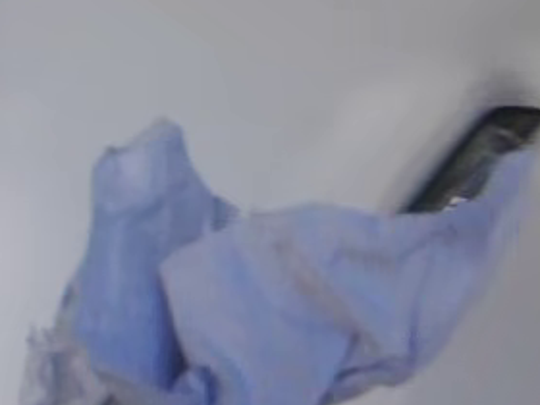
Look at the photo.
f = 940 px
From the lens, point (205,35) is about 21.1 centimetres away.
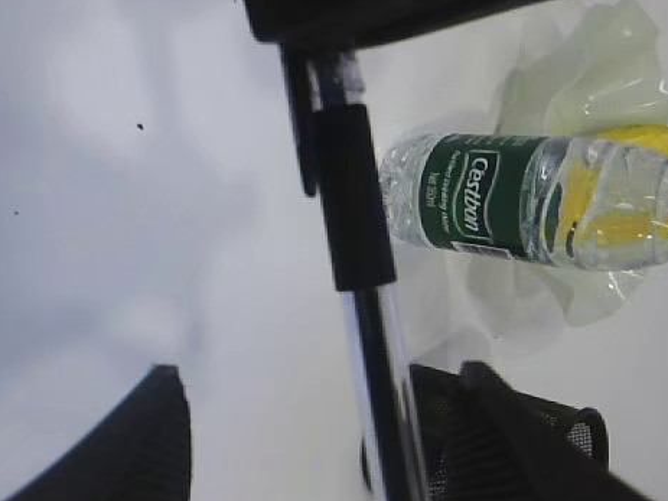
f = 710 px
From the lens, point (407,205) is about 36.7 centimetres away.
